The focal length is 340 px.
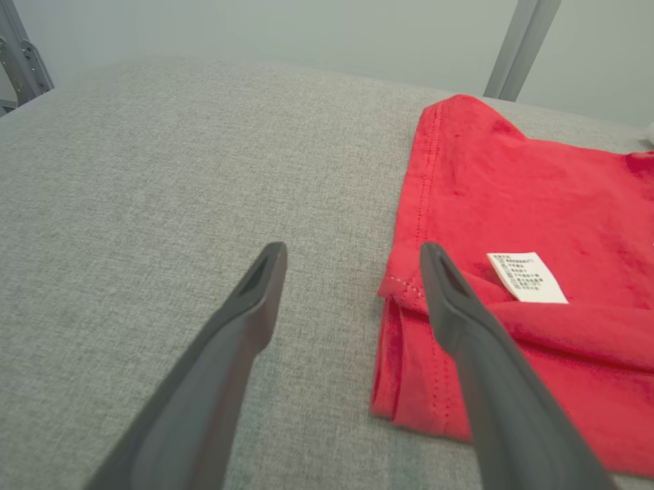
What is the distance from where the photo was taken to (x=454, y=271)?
8.8 cm

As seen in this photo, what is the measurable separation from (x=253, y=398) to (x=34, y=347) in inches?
3.58

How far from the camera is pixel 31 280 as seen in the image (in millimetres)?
152

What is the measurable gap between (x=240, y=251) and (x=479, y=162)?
0.157 m

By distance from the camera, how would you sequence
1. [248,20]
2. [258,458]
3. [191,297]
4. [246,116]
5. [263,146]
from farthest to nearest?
1. [248,20]
2. [246,116]
3. [263,146]
4. [191,297]
5. [258,458]

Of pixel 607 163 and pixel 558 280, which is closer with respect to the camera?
pixel 558 280

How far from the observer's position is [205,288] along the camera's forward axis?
5.99 inches

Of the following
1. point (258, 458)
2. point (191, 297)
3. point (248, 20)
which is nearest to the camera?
point (258, 458)

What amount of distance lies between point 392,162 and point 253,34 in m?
0.556

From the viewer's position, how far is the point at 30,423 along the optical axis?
11.7cm

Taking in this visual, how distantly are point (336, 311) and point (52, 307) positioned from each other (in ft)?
0.400

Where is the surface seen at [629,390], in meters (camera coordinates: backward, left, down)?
(-0.121, -0.119, 0.058)

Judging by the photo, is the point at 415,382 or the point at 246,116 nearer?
the point at 415,382

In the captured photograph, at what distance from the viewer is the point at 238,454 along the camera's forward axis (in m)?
0.115

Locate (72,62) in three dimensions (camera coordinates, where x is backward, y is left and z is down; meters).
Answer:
(-0.714, 0.557, -0.401)

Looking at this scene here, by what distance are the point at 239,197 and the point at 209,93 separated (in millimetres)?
145

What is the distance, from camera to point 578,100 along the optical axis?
59.9 centimetres

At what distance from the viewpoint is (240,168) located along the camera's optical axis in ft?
0.688

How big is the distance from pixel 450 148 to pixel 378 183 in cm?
5.6

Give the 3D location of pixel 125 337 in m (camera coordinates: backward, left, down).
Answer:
(-0.137, 0.081, 0.037)

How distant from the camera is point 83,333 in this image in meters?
0.138

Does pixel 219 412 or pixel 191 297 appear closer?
pixel 219 412

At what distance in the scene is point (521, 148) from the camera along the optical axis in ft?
0.727
